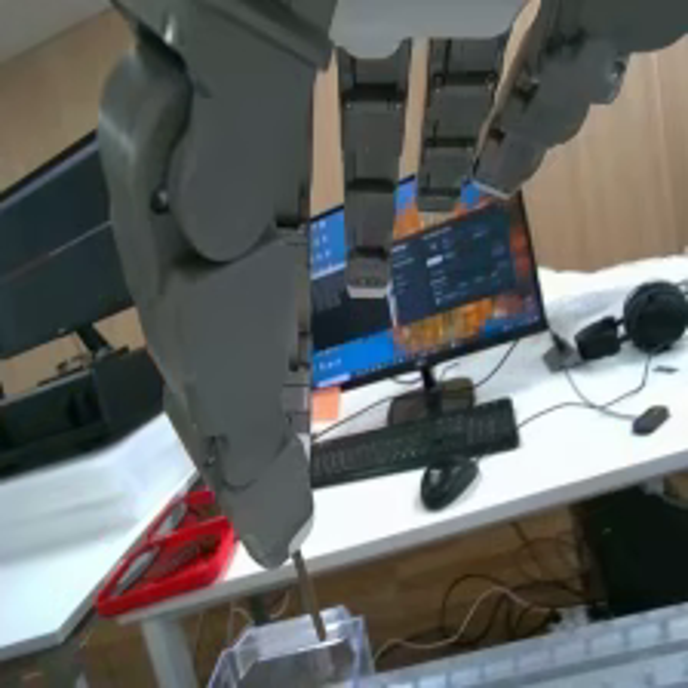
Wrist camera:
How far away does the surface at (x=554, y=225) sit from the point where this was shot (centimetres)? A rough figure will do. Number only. 247
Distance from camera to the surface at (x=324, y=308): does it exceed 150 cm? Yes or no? no
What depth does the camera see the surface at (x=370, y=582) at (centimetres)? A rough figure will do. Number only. 190
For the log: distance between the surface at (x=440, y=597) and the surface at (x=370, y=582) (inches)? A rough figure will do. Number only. 14
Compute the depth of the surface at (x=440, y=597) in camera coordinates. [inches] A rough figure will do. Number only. 66
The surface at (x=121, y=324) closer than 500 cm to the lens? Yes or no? yes
